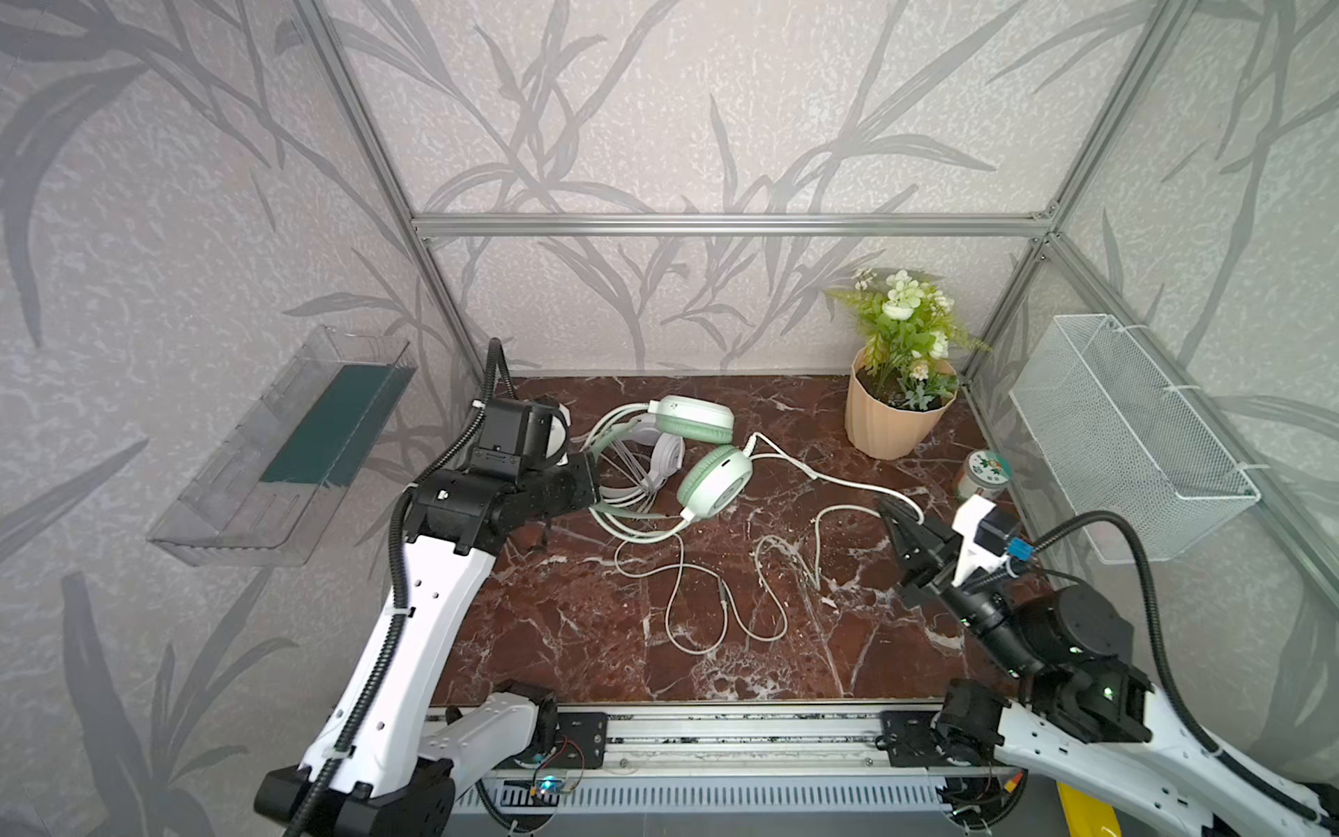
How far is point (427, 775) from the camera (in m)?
0.436
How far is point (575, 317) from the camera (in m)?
1.153
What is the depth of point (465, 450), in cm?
50.6
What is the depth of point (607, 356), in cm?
124.5
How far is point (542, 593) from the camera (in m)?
0.902
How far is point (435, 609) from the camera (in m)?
0.409
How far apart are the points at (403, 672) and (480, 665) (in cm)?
49.8
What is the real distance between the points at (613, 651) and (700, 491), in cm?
40.0
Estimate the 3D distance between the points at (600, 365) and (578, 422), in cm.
18.5
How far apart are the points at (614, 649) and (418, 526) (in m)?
0.503
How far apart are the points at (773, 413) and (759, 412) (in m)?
0.030
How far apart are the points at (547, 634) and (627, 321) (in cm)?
66.5
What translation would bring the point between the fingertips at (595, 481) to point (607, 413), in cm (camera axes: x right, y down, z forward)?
2.1, -9.5, -2.6
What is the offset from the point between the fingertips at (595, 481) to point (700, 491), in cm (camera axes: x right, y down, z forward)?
14.6, -0.1, -10.5
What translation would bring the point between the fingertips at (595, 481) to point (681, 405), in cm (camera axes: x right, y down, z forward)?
12.2, -10.3, -8.7
